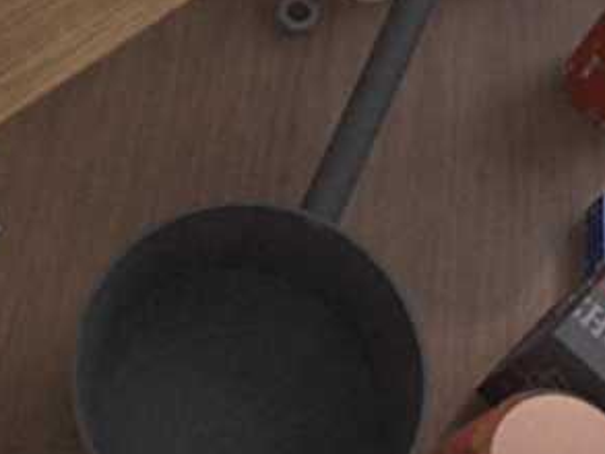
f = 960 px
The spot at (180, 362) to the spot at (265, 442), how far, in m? Best guess: 0.064 metres.
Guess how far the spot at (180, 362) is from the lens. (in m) Around 0.546 metres.
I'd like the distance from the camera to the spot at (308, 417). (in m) Somewhere near 0.547 metres.
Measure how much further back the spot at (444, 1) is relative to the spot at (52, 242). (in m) Roughly 0.109 metres.
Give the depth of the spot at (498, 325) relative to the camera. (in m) 0.589 metres, roughly.
